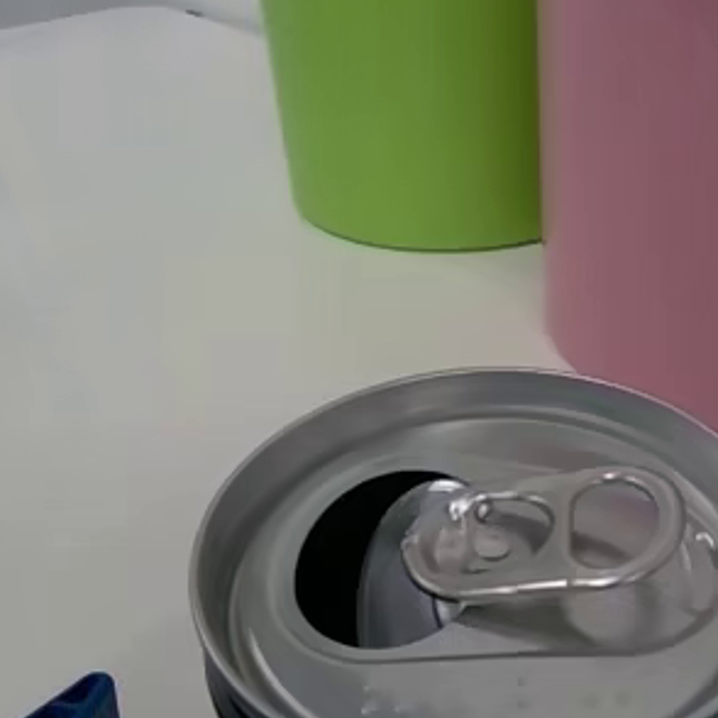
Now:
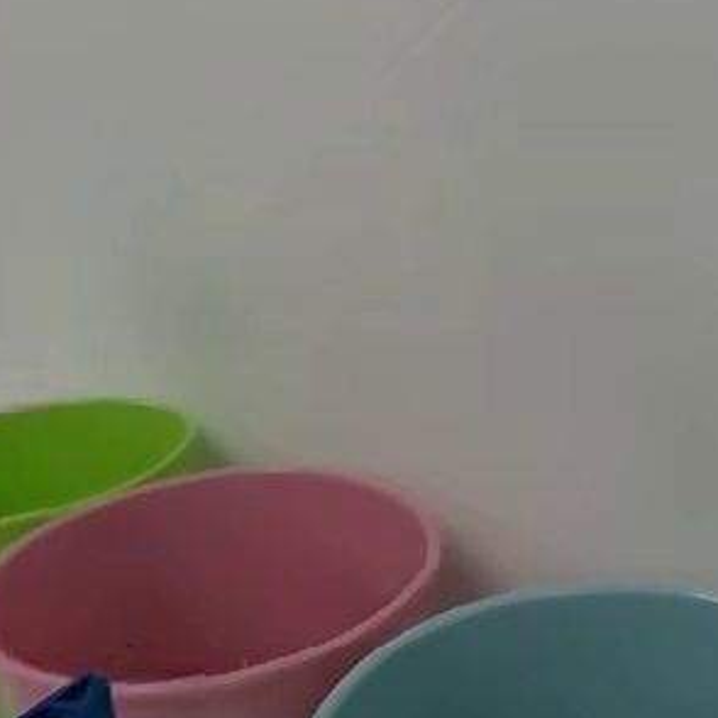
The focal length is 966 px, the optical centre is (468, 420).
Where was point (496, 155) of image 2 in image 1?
out of view
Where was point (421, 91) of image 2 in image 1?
out of view
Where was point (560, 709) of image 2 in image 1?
out of view
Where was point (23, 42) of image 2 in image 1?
out of view
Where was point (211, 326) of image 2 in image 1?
out of view
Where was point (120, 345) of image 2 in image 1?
out of view
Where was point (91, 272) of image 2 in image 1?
out of view
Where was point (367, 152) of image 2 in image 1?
out of view
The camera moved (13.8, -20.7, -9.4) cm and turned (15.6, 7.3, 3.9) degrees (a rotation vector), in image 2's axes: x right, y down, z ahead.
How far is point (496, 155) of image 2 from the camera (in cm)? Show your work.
In image 1: out of view, so can't triangulate
Depth ≈ 33.3 cm
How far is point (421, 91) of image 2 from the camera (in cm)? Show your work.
In image 1: out of view, so can't triangulate
Depth ≈ 34.7 cm
